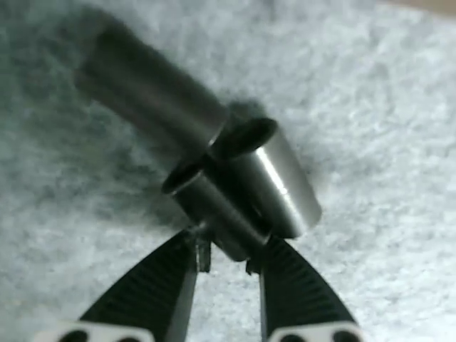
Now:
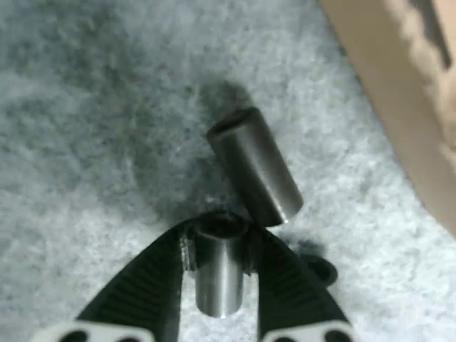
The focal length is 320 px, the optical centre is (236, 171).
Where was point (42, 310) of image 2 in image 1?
[13, 292]
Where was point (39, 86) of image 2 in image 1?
out of view
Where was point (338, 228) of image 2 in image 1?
[285, 94]
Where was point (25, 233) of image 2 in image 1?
out of view
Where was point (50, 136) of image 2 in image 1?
out of view
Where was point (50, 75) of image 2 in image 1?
out of view
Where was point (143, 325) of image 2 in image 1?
on the gripper
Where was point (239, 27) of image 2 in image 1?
out of view
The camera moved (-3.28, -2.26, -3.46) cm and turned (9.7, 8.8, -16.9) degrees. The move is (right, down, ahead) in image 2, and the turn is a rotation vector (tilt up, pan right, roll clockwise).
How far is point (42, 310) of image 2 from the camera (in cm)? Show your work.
In image 1: (13, 292)
Lens distortion: small
Corrected for the turn = (13, 292) rotated by (-9.7, -8.8, 16.9) degrees = (-132, 285)
Parallax in x = -132 - 42 = -174 px
Pixels from centre = -132 - 236 = -368 px
Depth = (focal length * move right - pixels from centre * move ahead) / parallax = (320 * (-3.28) - (-368) * (-3.46)) / (-174) = (-1049.6 - 1273.28) / (-174) = -2322.88 / (-174) = 13.3 cm
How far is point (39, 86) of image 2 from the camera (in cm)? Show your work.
In image 1: out of view, so can't triangulate
Depth: about 9.4 cm
